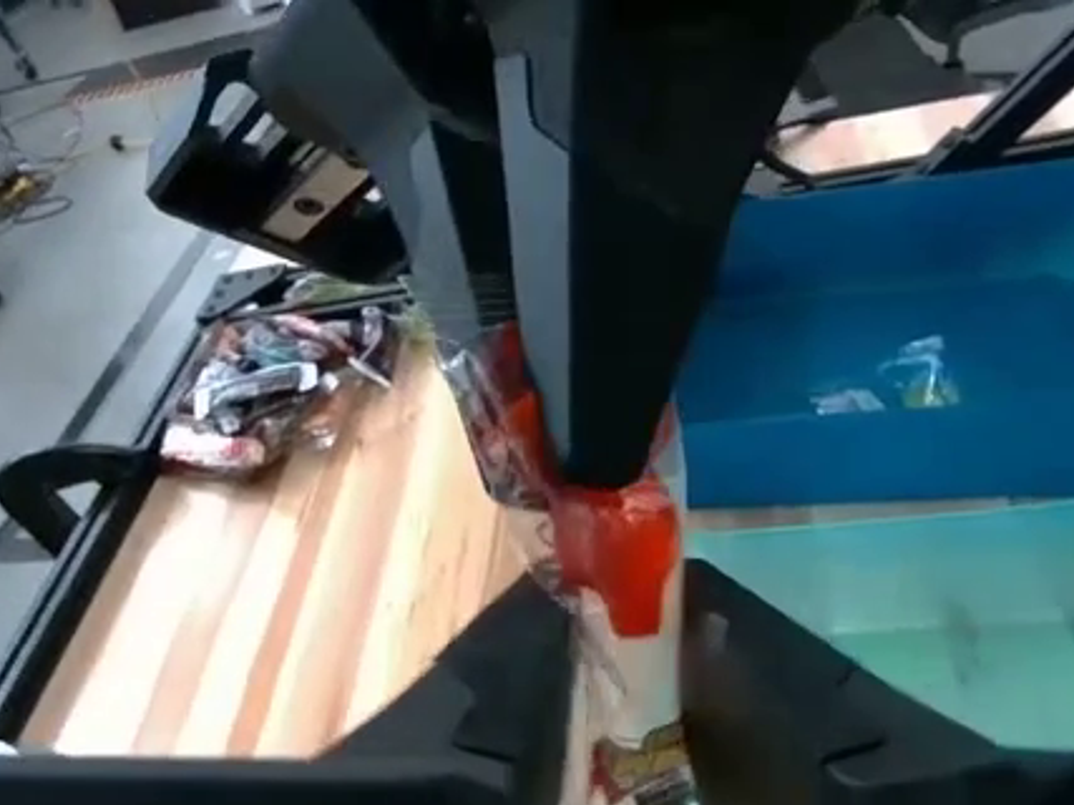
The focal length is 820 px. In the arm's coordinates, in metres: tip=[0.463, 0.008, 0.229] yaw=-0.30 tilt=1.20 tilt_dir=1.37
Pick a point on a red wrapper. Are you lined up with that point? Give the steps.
Red wrapper: at (625, 559)
Going straight down, the gripper lands at: (629, 602)
Offset right in the image ≈ 0.002 m
Offset up in the image ≈ -0.007 m (as if seen from straight overhead; perspective puts the point's pixel above the landing spot)
Image right, in the arm's axes = (cos(yaw), sin(yaw)) = (cos(-0.30), sin(-0.30)) = (0.955, -0.296)
Image up, in the arm's axes = (-sin(yaw), cos(yaw)) = (0.296, 0.955)
Move = offset right * image right + offset up * image up = 0.002 * (0.955, -0.296) + (-0.007) * (0.296, 0.955) = (0.000, -0.007) m
Target = tip + move = (0.463, 0.008) + (0.000, -0.007) = (0.463, 0.001) m
Distance to move = sqrt(0.000^2 + (-0.007)^2) = 0.007 m
Lined up (within 0.02 m)? 0.007 < 0.02, so yes
